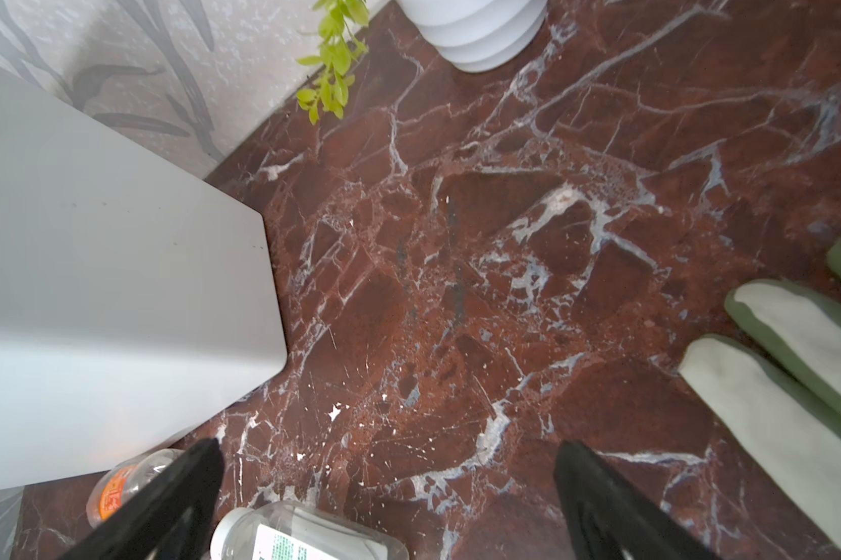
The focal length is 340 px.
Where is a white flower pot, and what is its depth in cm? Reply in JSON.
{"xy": [471, 0], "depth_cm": 23.2}
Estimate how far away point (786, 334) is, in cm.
15.0
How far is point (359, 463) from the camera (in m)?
0.266
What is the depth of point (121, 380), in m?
0.238
